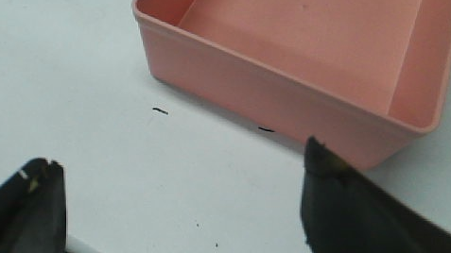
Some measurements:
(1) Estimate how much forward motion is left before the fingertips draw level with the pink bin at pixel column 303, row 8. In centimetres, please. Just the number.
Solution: 38.9
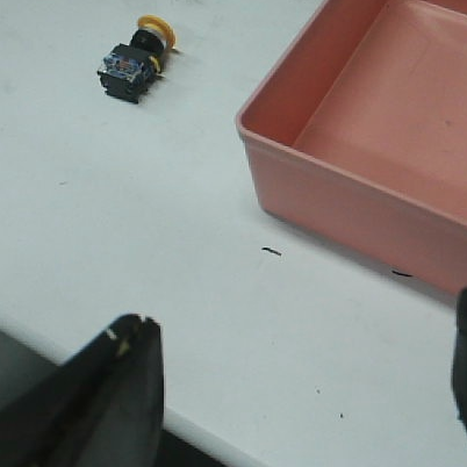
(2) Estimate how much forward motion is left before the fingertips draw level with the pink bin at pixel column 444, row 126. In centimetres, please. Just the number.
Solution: 39.1
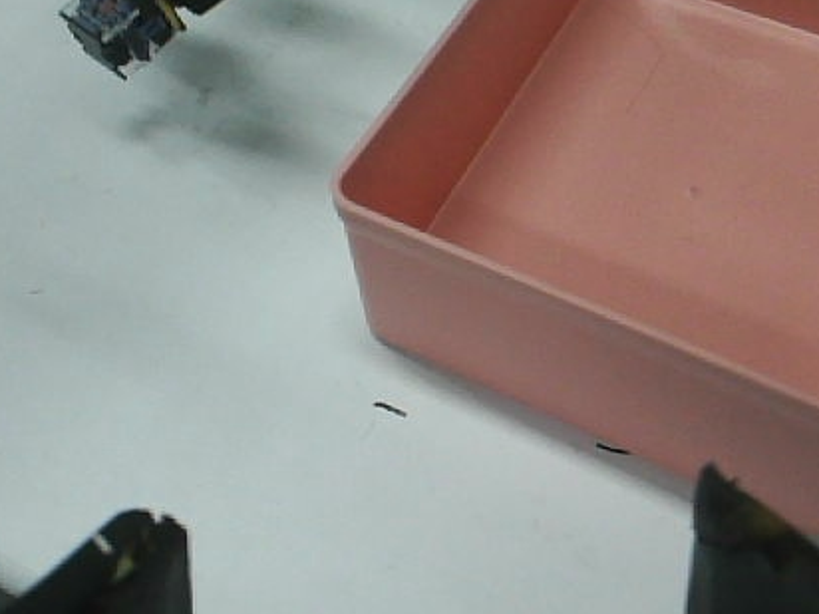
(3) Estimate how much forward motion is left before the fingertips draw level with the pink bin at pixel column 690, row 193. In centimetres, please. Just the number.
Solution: 38.9
